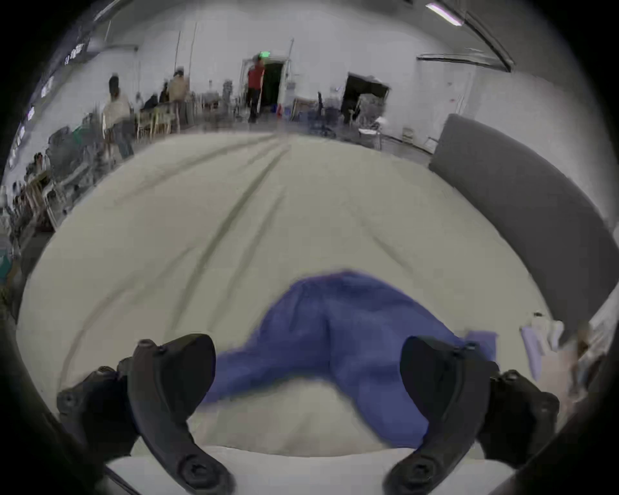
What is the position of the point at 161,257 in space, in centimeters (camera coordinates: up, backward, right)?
(-1.8, -28.7, -29.3)

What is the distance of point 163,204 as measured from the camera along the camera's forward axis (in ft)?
1.346

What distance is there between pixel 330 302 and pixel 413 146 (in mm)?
8331

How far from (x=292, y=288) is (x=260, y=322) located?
0.245ft

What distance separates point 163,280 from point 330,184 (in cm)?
56.6

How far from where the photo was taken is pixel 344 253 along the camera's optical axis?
1.204 ft

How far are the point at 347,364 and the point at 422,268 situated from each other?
28.3 cm

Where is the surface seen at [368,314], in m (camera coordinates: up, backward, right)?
(-0.100, -0.257, 0.088)

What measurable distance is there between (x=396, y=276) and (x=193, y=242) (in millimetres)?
418

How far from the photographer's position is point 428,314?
0.266m

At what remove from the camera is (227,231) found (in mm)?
364

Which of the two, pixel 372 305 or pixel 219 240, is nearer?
pixel 372 305

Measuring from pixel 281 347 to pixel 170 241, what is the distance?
31.6 cm

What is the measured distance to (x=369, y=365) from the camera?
20.2 centimetres

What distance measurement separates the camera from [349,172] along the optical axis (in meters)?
0.756

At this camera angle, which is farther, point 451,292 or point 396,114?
point 396,114

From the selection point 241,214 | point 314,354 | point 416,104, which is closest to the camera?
point 314,354

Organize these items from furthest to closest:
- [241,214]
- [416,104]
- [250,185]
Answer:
1. [416,104]
2. [250,185]
3. [241,214]

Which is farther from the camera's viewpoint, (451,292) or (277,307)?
(451,292)

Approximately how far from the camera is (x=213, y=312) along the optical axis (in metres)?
0.236

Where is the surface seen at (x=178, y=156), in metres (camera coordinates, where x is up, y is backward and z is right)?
(0.495, -0.740, -0.703)

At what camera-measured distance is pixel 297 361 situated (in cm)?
20.6

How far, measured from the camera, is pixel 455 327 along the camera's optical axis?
0.258 m
